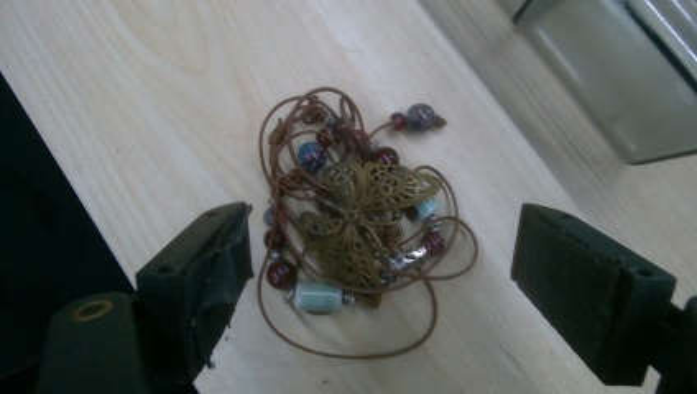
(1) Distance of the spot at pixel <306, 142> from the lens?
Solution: 12.6 centimetres
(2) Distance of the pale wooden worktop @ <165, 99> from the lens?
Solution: 13.0 centimetres
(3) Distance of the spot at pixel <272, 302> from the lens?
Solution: 12.3 centimetres
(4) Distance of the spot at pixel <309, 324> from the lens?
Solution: 12.2 centimetres
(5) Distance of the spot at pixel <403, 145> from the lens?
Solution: 12.7 centimetres
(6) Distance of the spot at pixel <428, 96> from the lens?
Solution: 12.8 centimetres
